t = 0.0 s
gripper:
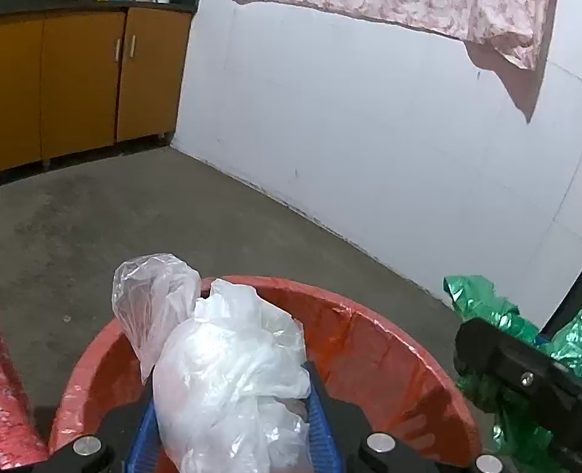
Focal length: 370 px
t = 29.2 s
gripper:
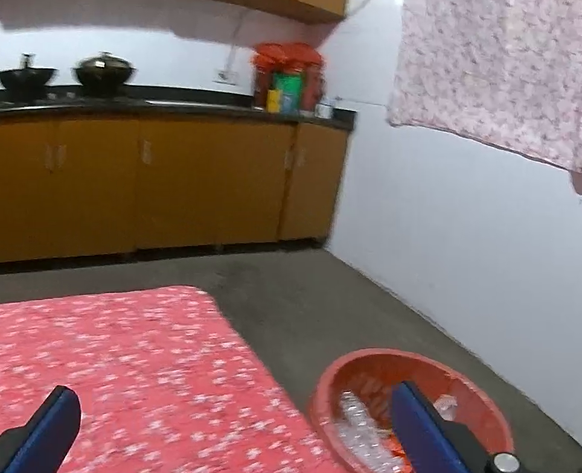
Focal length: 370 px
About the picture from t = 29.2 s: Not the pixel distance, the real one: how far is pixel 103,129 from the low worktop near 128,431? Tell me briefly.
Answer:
roughly 141.6 cm
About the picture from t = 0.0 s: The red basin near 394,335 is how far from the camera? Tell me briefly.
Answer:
The camera is 29.4 cm from the red basin near 394,335.
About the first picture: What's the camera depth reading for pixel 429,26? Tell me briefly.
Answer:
101.9 cm.
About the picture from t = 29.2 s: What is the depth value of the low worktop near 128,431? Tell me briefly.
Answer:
I'd estimate 29.0 cm.
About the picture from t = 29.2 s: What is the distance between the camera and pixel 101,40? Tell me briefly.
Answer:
164.5 cm.
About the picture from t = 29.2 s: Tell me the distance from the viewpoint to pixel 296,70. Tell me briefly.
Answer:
Roughly 208.0 cm from the viewpoint.
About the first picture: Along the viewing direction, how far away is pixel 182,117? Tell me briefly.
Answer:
Maybe 178.9 cm.
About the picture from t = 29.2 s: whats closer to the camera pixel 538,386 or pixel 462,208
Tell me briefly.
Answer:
Pixel 538,386 is nearer.
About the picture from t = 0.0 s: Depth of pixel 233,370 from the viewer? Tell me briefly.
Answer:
Looks like 8.2 cm.
